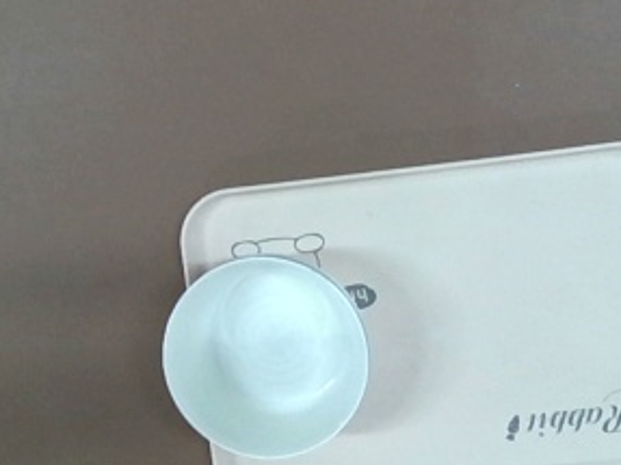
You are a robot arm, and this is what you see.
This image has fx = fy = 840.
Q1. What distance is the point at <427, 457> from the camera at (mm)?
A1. 543 mm

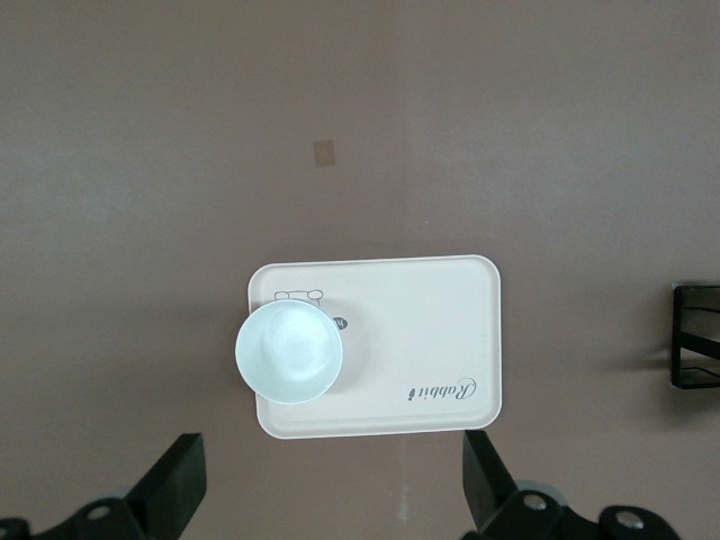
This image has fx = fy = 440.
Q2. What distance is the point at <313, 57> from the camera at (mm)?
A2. 509 mm

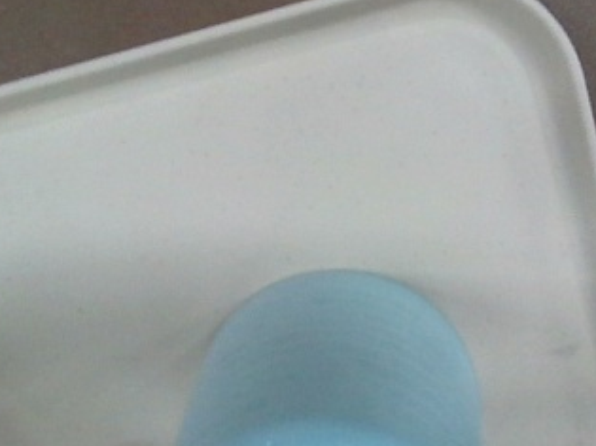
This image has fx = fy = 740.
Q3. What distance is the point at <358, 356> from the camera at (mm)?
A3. 143 mm

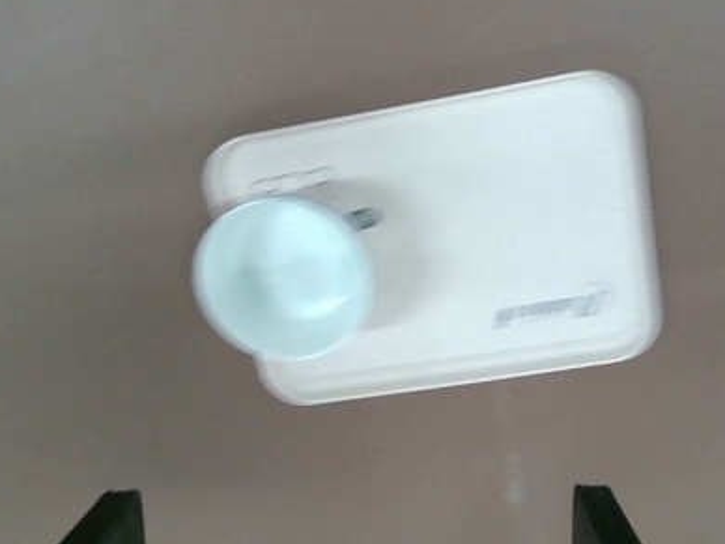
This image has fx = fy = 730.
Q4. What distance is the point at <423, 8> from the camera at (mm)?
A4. 478 mm

